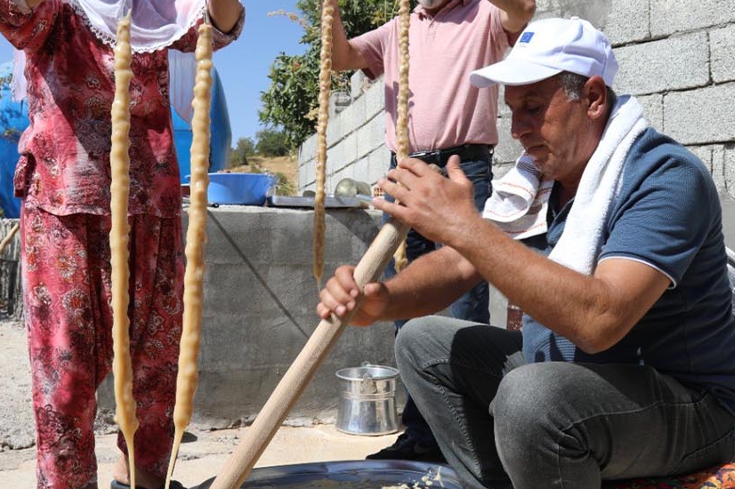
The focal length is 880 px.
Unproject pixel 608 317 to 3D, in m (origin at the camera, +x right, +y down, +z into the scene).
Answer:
(0.44, 0.13, 1.66)

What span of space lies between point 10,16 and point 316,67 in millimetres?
13788

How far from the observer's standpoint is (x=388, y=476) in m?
2.91

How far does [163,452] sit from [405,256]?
124 centimetres

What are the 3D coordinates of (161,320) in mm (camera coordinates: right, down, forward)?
(-595, 220, 2507)

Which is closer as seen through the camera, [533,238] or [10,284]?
[533,238]

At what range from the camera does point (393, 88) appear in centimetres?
329

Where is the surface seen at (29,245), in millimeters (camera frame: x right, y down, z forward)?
(-932, 4, 2364)

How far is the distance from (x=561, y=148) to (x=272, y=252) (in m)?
2.29

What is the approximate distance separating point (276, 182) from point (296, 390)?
9.94 ft

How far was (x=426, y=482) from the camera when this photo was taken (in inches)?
112

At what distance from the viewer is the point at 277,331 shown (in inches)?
160

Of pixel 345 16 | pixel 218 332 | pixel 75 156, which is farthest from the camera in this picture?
pixel 345 16

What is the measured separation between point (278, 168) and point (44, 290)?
29984mm

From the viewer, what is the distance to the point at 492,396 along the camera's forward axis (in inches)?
86.1

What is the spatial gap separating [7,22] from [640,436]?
69.7 inches

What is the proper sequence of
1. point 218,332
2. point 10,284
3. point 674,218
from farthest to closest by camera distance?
point 10,284 > point 218,332 > point 674,218

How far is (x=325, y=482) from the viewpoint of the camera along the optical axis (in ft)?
9.32

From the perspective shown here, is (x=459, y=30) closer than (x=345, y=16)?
Yes

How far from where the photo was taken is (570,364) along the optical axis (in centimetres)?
182

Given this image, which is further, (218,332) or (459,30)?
(218,332)

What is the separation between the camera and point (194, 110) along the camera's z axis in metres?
1.67

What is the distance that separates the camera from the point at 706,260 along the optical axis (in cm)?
188
